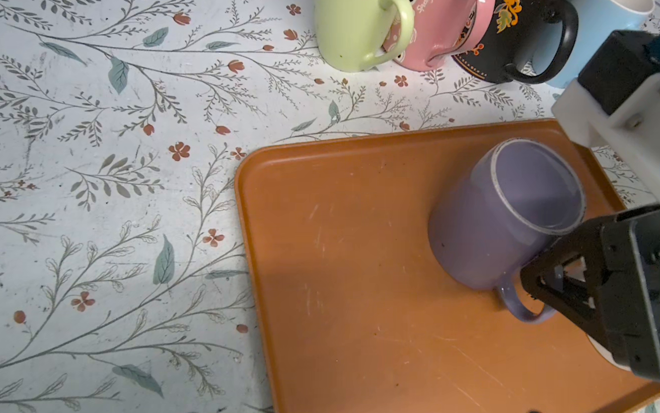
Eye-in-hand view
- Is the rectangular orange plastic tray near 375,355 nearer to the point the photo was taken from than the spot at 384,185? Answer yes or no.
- Yes.
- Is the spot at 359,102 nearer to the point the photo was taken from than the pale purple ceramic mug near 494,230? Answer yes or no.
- No.
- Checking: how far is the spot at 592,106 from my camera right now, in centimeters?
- 17.0 cm.
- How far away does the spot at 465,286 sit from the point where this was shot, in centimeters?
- 27.1 cm.
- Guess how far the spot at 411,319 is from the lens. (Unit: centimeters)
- 25.1 cm.
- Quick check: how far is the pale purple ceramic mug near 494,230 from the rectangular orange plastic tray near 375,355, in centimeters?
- 11.8 cm.
